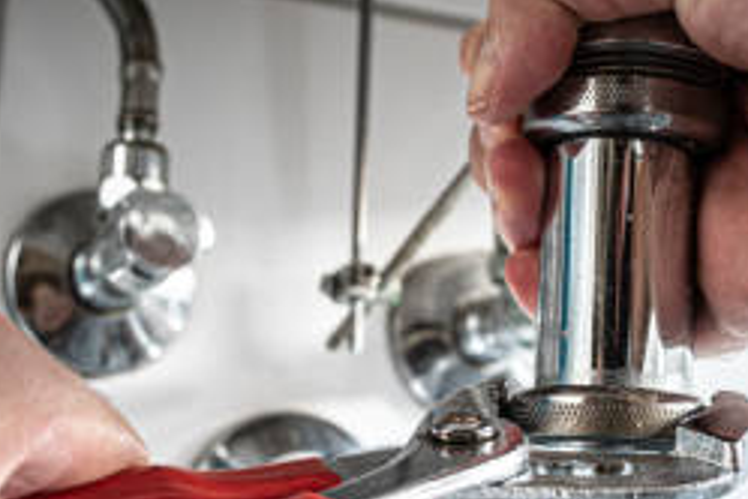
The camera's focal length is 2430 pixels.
Q1. How far off is the wrench jaw from whoever took this picture?
a) 47.2 cm
b) 89.9 cm
A1. a)

Q2. How far off is the knurled slip nut seen at (635, 106) from whoever took this picture?
a) 35.0 cm
b) 49.4 cm
A2. b)

Q3. How far off is the spot at (398, 491) from whoever took this picture?
a) 12.3 cm
b) 6.5 cm
c) 23.3 cm
d) 44.0 cm
A3. d)

Q4. How far off is the spot at (190, 425) from whoever took this picture?
a) 61.0 cm
b) 110.6 cm
c) 18.6 cm
d) 33.6 cm
A4. a)

Q5. How far off is the spot at (298, 1) from whoever took this picture?
a) 32.4 cm
b) 64.7 cm
A5. b)

